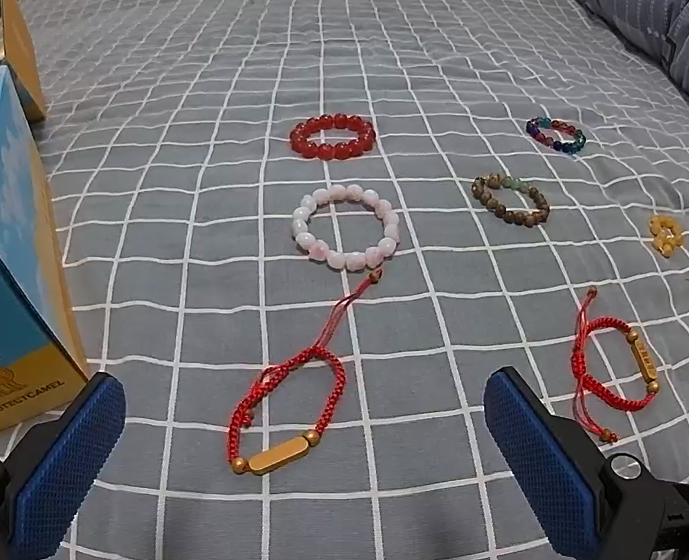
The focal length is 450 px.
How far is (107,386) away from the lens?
0.315 feet

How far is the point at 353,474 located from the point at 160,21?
806 mm

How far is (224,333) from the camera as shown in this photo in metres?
0.242

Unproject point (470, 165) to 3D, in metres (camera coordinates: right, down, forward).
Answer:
(0.105, -0.093, 0.351)

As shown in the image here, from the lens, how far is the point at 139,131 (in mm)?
380

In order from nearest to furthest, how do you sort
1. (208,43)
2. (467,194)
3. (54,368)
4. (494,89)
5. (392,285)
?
(54,368)
(392,285)
(467,194)
(494,89)
(208,43)

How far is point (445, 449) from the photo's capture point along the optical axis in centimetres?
19.8

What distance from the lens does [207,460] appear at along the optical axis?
0.632 ft

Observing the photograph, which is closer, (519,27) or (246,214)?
(246,214)

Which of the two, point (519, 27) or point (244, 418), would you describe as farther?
point (519, 27)

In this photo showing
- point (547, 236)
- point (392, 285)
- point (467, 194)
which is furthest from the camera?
point (467, 194)

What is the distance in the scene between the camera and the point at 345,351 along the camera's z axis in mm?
236

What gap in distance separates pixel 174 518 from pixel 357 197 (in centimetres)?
23.1

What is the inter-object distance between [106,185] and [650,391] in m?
0.416

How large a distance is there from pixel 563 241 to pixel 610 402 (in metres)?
0.127

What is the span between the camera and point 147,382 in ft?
0.716

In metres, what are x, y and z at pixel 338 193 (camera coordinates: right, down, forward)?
(-0.004, -0.060, 0.308)

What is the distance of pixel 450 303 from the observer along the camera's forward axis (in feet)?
0.844

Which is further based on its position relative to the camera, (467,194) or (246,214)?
(467,194)

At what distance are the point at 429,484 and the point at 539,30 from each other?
31.42 inches

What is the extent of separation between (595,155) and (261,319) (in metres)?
0.355

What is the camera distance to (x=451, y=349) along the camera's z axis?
237 mm

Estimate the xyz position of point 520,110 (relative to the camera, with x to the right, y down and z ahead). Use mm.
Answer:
(195, -180, 435)
